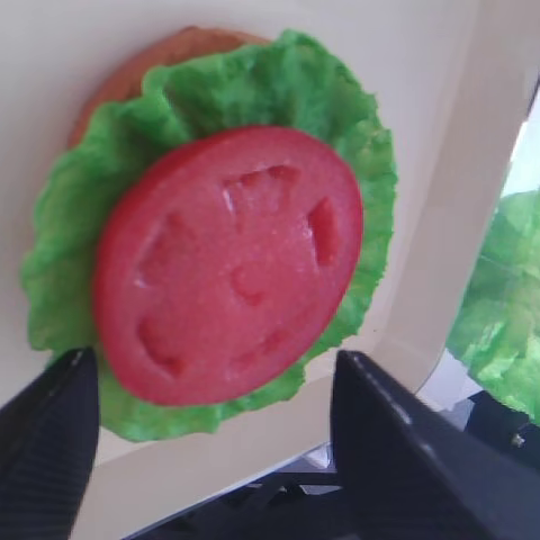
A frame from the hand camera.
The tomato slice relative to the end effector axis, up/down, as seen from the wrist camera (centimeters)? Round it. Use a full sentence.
The gripper's vertical error to the tomato slice, expressed in its own frame, is 2 centimeters up.
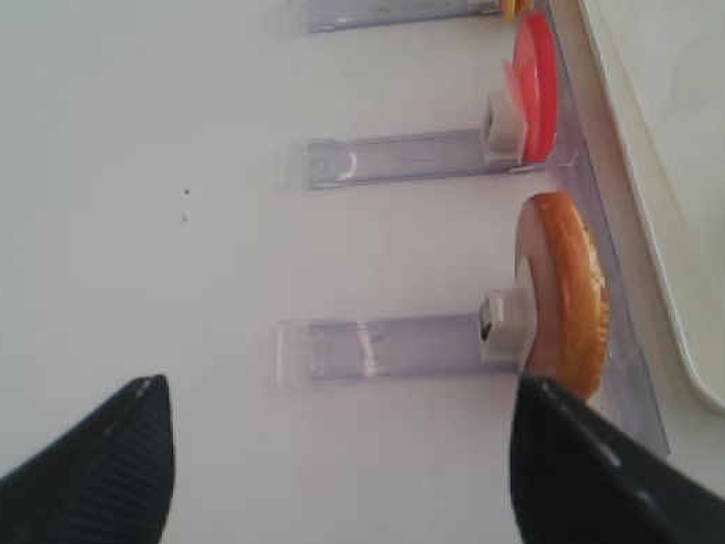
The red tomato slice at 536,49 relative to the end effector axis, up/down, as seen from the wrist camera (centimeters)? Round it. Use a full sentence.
The gripper's vertical error to the red tomato slice at 536,49, expressed in its own frame, is 4 centimeters up.
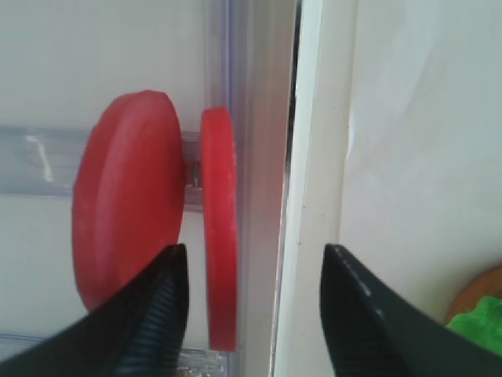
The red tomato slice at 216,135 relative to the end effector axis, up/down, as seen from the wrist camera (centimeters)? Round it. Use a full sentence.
The gripper's vertical error to the red tomato slice at 216,135, expressed in its own frame, is 4 centimeters up.
